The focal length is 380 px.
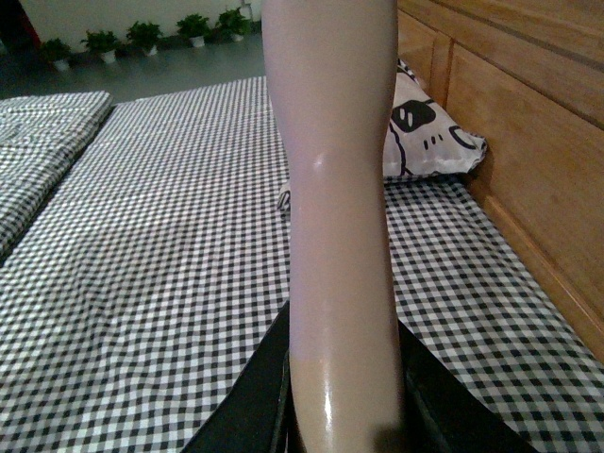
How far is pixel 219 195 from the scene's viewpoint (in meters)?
0.897

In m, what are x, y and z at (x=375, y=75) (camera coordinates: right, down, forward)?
(0.019, -0.041, 0.099)

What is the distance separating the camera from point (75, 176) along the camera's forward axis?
1064mm

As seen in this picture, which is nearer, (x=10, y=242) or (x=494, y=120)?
(x=494, y=120)

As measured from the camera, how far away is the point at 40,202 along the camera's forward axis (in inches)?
37.37

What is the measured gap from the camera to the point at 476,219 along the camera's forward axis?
0.710m

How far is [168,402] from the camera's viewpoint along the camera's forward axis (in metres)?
0.512

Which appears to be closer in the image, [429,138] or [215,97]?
[429,138]

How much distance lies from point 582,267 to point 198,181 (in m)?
0.809

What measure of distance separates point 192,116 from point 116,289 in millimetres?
802

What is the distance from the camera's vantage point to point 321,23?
0.100 meters

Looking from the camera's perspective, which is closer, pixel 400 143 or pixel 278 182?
pixel 400 143

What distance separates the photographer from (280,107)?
0.345 feet

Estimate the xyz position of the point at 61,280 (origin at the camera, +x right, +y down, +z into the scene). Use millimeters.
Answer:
(-470, 98, 729)

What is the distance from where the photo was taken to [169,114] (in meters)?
1.355

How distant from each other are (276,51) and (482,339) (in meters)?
0.535

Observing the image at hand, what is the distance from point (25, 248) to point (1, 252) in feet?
0.141

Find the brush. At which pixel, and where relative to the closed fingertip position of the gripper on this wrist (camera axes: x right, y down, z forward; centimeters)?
(340, 188), offset (0.1, -3.3, -1.1)
